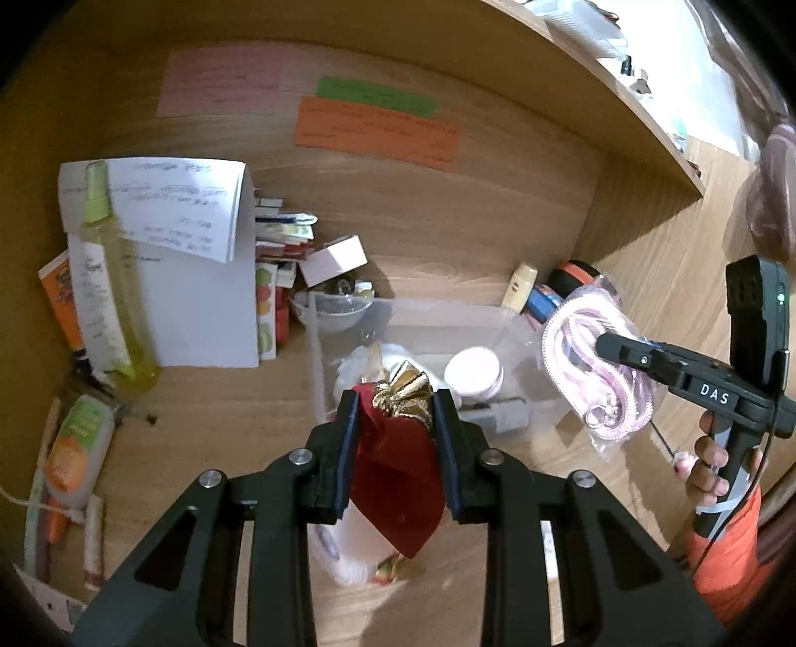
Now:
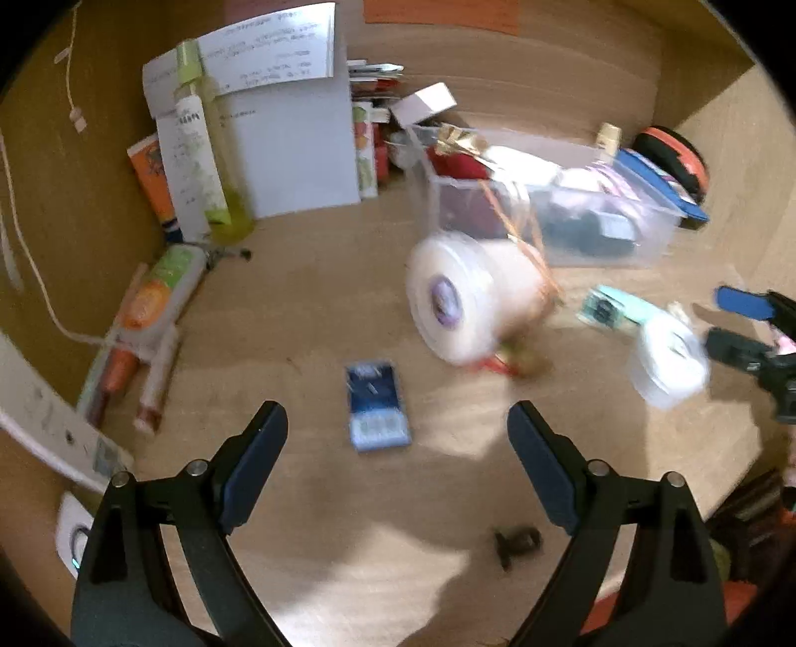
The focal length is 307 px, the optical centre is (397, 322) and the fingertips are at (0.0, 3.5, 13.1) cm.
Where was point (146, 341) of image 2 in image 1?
[74, 504]
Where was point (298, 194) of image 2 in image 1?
[199, 351]
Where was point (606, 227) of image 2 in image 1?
[498, 423]
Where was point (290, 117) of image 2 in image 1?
[193, 275]
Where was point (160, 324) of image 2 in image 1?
[83, 489]
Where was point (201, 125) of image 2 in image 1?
[104, 279]
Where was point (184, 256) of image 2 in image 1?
[94, 415]
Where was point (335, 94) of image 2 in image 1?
[238, 263]
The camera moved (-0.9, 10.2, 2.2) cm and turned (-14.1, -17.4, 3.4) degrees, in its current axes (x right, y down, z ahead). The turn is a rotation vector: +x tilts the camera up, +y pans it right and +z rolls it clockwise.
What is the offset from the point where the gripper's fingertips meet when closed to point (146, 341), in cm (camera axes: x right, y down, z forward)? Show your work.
Same point in image 1: (74, 504)
Lens distortion: too large to triangulate
Estimated depth ≈ 16.9 cm
Right of the camera ≈ -18.5 cm
Down from the camera ≈ 1.4 cm
From the fingertips = (right, down, depth) − fingertips = (-18.5, 1.4, 16.9) − (0.0, 3.5, 13.1) = (-18.5, -2.1, 3.8) cm
Between the fingers? no
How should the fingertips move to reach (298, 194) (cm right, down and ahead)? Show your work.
Same point in image 1: (199, 351)
Lens distortion: too large to triangulate
Estimated depth ≈ 29.2 cm
Right of the camera ≈ -10.5 cm
Down from the camera ≈ -13.5 cm
From the fingertips = (right, down, depth) − fingertips = (-10.5, -13.5, 29.2) − (0.0, 3.5, 13.1) = (-10.5, -17.0, 16.1) cm
Between the fingers? no
